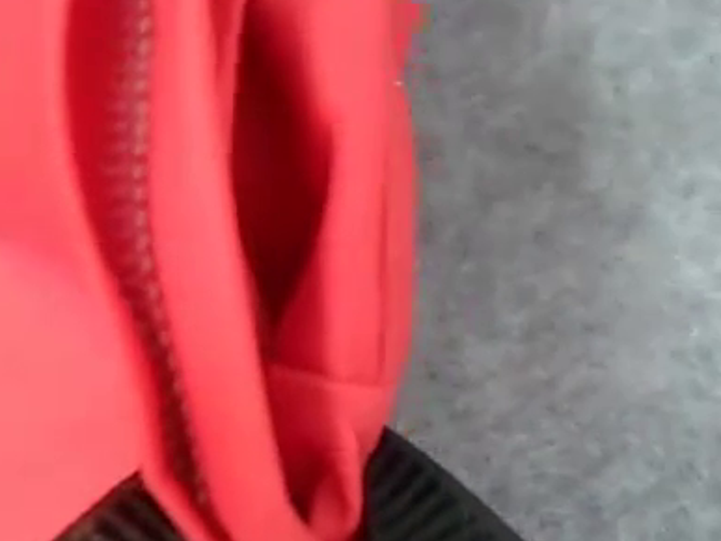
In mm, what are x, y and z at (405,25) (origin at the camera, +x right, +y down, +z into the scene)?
(8, -46, 163)

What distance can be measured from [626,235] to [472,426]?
0.048 metres

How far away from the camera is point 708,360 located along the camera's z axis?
171 mm

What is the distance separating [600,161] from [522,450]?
59 millimetres

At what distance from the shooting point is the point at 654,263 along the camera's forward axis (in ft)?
0.555

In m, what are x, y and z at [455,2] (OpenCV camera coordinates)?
(0.018, -0.050, 0.163)

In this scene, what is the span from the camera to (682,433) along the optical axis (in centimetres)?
17.2

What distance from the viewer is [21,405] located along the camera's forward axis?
14.5 centimetres

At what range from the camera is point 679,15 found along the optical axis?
166mm

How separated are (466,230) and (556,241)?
0.018 metres

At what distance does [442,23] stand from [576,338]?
2.61 inches

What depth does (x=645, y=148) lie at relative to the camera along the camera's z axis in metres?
0.168

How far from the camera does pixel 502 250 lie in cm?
16.7

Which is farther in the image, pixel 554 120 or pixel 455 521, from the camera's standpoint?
pixel 554 120

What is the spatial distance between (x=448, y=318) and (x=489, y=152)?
3.3 cm

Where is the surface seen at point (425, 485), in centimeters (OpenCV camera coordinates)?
(0.9, 2.9, 11.2)

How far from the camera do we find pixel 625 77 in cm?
16.6

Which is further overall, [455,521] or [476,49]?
[476,49]

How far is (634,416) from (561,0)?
0.270 feet

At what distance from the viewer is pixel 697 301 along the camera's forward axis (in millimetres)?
170

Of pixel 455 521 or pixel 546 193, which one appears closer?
pixel 455 521
